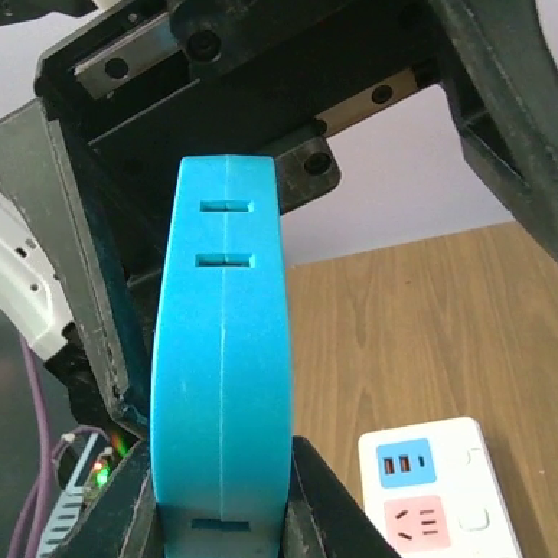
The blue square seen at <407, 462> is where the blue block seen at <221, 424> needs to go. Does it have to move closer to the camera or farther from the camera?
farther
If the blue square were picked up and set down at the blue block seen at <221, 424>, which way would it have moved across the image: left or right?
left
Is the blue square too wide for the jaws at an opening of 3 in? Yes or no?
no
